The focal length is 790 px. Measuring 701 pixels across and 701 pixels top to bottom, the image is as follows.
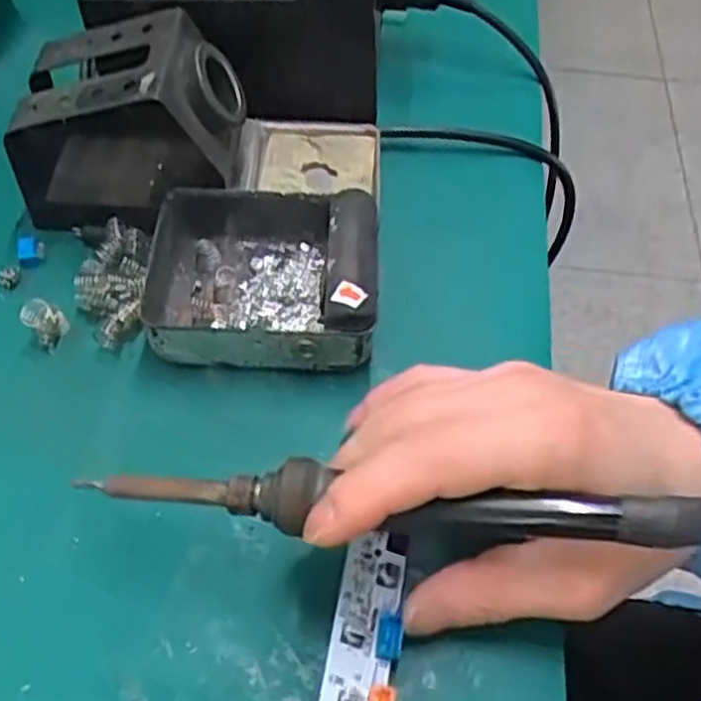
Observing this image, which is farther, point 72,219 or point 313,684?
point 72,219

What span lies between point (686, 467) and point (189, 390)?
180 mm

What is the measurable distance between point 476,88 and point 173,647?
354 mm

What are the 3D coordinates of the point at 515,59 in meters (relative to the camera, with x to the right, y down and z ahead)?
(0.093, -0.163, 0.446)

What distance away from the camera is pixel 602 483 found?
0.226 meters

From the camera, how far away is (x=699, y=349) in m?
0.287

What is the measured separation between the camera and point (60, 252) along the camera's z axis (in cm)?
35.6

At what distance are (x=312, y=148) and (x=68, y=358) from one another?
15.8 centimetres

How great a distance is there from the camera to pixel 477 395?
0.810 feet

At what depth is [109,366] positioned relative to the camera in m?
0.318

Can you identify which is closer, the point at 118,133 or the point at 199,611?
the point at 199,611

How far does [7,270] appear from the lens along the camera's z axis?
34.1cm

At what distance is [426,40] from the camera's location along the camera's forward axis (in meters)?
0.452

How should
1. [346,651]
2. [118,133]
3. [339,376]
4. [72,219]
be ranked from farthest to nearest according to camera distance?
[118,133], [72,219], [339,376], [346,651]

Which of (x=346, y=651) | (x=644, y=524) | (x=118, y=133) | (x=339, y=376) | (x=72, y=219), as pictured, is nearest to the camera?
(x=644, y=524)

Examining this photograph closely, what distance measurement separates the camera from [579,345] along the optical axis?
1.285 metres

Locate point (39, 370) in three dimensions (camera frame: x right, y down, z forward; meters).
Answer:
(-0.126, 0.008, 0.315)

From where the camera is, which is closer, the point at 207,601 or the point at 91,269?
the point at 207,601

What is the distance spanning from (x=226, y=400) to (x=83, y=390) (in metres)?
0.057

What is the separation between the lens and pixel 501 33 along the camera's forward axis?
441 millimetres

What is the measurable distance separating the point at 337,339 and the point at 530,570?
0.111m

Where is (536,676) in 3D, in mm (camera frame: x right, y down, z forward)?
(61, 107, 257)

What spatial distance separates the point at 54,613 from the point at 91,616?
0.042 ft
